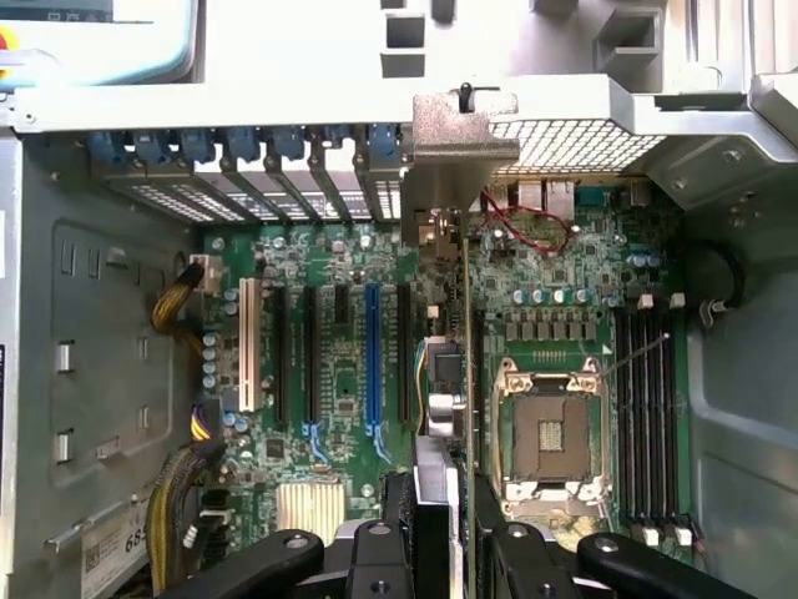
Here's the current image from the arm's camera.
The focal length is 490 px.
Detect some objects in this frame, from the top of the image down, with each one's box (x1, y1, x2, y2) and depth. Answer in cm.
light blue plastic case: [0, 0, 198, 92]; 32.2 cm
gray plastic part: [594, 7, 662, 79]; 32.7 cm
green motherboard: [203, 187, 690, 550]; 32.3 cm
black yellow cable bundle: [151, 262, 204, 354]; 26.5 cm
black yellow cable bundle: [147, 441, 224, 597]; 24.6 cm

